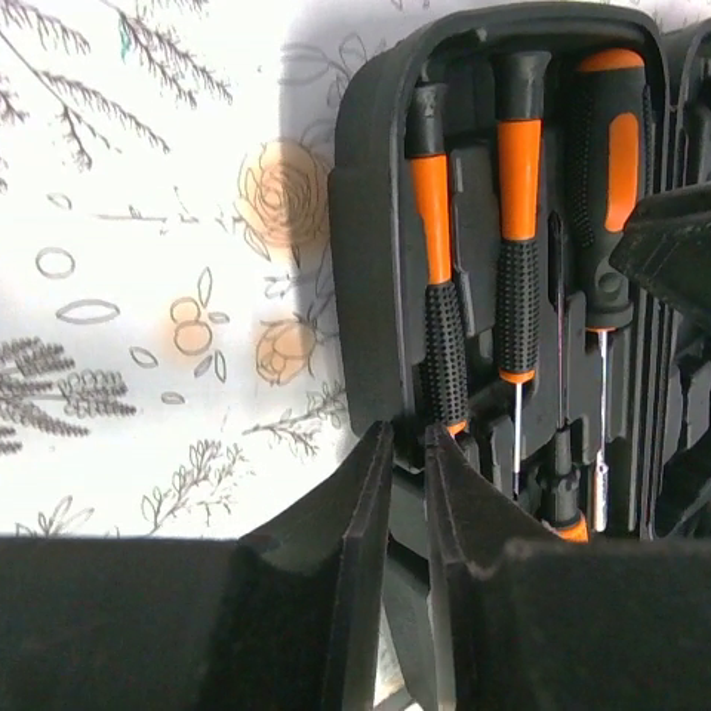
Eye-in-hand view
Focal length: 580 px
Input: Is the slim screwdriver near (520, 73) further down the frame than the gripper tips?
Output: No.
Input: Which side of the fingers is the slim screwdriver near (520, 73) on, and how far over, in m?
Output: Estimate: 0.030 metres right.
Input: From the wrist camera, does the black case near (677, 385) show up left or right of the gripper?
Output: That's right.
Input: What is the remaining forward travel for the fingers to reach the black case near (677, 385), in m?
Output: 0.088 metres.
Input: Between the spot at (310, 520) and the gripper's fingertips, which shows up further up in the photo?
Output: In the photo, the gripper's fingertips appear further up.
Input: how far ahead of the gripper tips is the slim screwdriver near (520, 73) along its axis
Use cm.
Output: 7.1 centimetres.
